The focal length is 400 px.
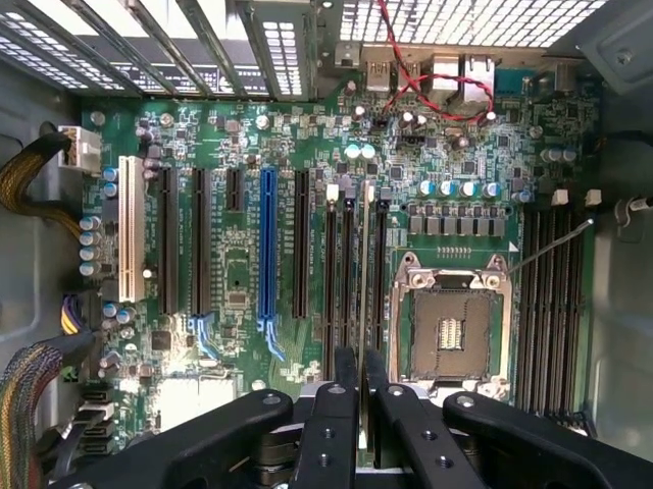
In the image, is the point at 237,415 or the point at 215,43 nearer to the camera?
the point at 237,415

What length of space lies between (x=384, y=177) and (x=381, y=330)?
0.096 metres

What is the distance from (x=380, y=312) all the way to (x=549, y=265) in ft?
0.368

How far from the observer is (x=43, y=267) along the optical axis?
22.5cm

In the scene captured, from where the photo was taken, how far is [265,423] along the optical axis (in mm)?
96

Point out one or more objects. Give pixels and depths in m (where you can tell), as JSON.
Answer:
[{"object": "empty processor socket", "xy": [449, 330], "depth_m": 0.255}, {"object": "ram", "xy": [363, 261]}]

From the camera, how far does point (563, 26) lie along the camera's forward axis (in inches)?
7.43

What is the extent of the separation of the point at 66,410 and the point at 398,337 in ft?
0.694

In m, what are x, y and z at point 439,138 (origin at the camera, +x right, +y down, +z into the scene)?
(0.071, -0.070, 0.250)

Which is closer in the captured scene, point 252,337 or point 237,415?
point 237,415

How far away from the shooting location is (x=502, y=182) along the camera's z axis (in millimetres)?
252

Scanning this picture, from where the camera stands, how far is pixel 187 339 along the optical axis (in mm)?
254

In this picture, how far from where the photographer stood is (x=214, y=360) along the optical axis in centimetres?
25.3

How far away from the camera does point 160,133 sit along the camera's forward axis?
24.7 centimetres

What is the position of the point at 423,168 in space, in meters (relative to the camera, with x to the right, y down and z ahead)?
(0.061, -0.051, 0.251)

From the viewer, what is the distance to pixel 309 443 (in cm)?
8.3

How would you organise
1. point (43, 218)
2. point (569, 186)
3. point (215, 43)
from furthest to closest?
point (569, 186)
point (43, 218)
point (215, 43)

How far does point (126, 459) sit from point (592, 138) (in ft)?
0.964
